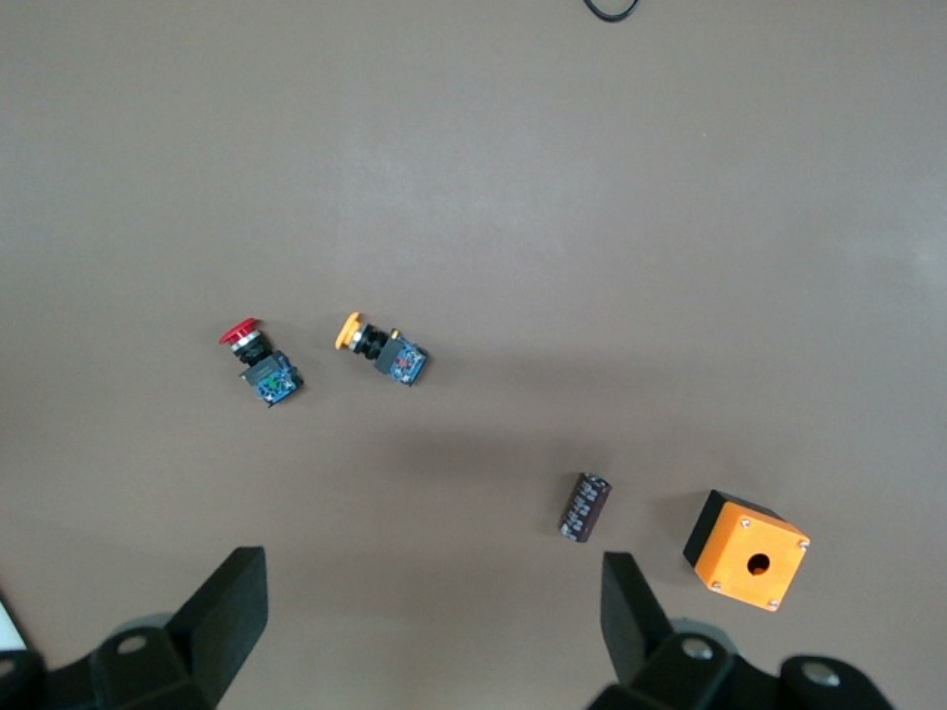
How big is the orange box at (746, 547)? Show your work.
Actual size ≈ 8.4 cm
Opposite edges: (724, 595), (763, 512)
Size in the image = √((763 − 724)² + (595 − 512)²) = 92 px
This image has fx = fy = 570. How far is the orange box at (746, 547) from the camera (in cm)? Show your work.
Depth = focal length × actual size / size in the image = 570 × 8.4 / 92 = 52.0 cm
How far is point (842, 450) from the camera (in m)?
0.57
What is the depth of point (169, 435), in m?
0.55
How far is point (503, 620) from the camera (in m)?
0.59
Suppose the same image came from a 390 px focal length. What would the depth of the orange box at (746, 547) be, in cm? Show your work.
Depth = focal length × actual size / size in the image = 390 × 8.4 / 92 = 35.6 cm
